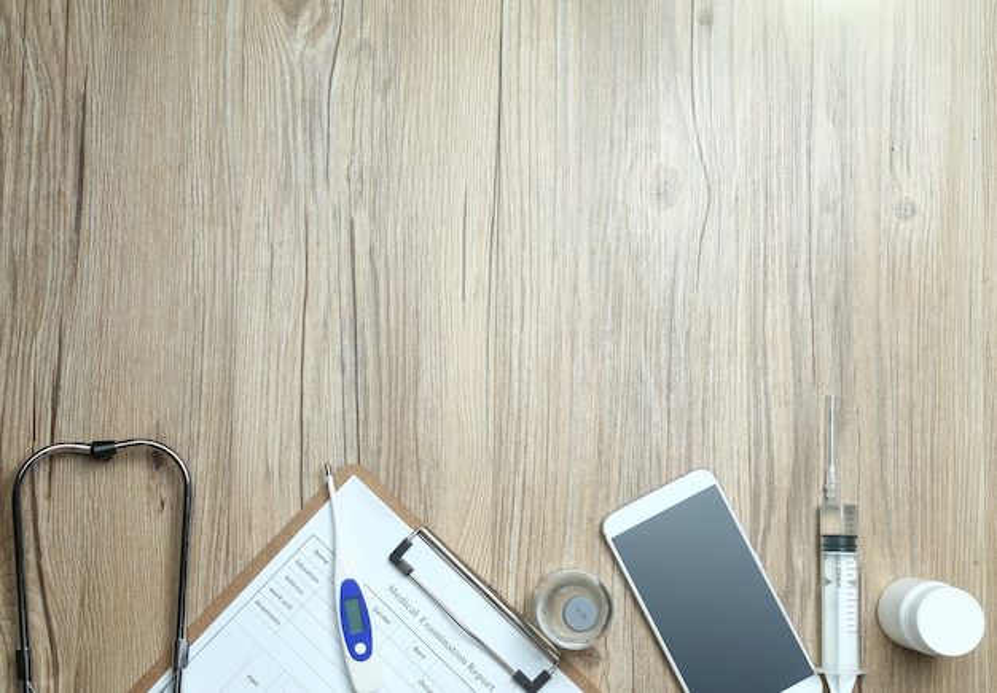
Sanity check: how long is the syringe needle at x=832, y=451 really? 2.4 inches
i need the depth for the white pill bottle 30.8 inches
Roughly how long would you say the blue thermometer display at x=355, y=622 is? 1.8 inches
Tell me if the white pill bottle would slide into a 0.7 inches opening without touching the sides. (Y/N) N
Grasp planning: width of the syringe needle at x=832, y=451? 0.2 inches
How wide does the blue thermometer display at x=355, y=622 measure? 0.6 inches
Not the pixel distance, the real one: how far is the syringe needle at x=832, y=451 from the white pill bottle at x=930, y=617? 4.2 inches
